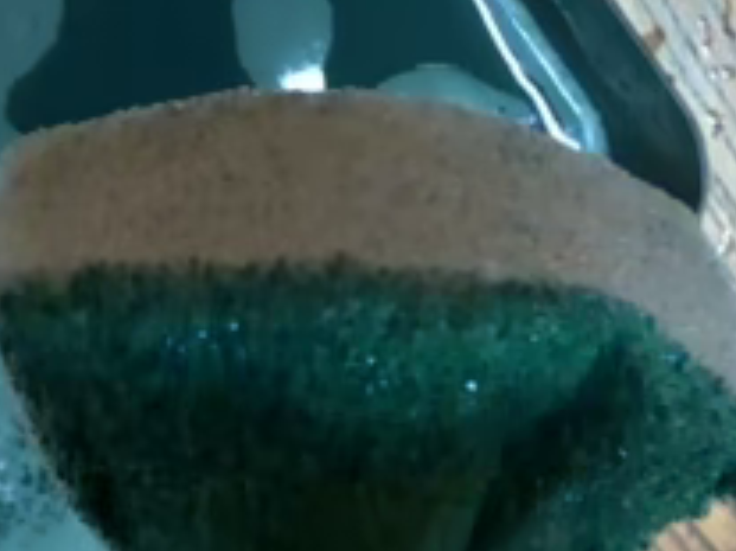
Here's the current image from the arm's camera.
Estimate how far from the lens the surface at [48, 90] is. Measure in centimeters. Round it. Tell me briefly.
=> The surface at [48, 90] has a depth from the camera of 24 cm.
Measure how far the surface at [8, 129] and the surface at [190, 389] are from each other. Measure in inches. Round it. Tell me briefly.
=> Straight-line distance, the surface at [8, 129] to the surface at [190, 389]: 7 in.
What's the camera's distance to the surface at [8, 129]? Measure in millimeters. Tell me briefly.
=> From where the picture was taken, the surface at [8, 129] is about 237 mm away.
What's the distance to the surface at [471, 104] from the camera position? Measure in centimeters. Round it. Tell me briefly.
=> Looking through the camera, the surface at [471, 104] is about 25 cm away.
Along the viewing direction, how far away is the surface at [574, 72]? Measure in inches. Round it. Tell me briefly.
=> Measured from the camera, the surface at [574, 72] is 10 in away.
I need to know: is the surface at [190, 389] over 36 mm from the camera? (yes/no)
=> Yes.
